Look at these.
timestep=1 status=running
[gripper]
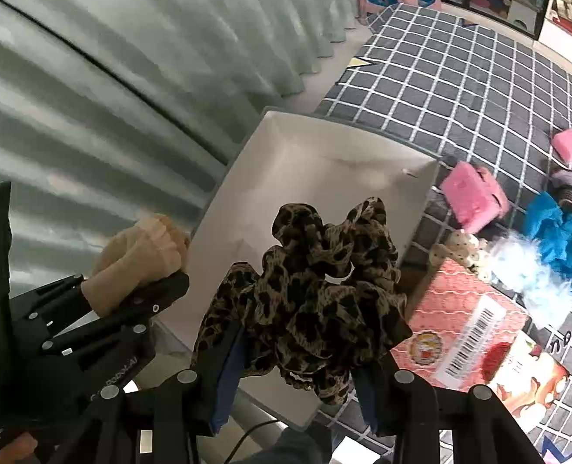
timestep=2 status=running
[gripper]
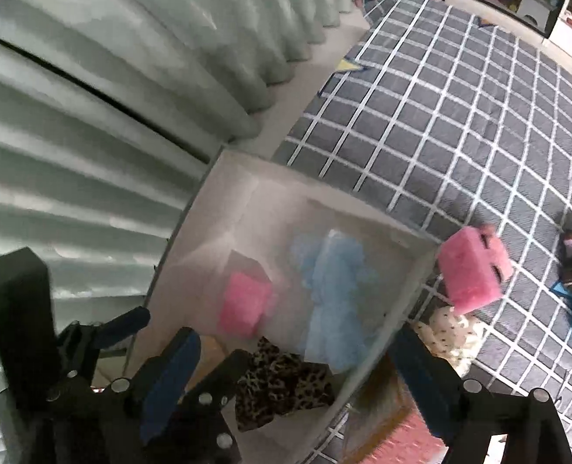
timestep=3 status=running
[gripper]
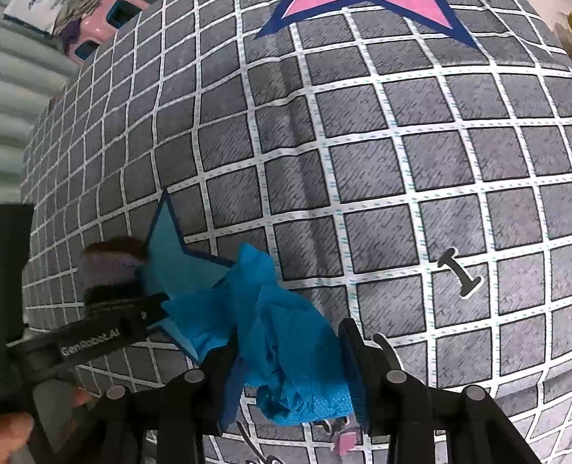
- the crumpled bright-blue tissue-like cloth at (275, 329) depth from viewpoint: 0.10 m
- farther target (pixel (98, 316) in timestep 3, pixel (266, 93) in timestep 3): Pixel (266, 93) in timestep 3
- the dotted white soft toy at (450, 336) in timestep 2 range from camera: 0.19 m
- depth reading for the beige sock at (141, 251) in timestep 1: 0.13 m
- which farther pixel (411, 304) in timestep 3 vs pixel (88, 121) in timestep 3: Pixel (88, 121) in timestep 3
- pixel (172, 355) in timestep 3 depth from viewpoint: 0.20 m
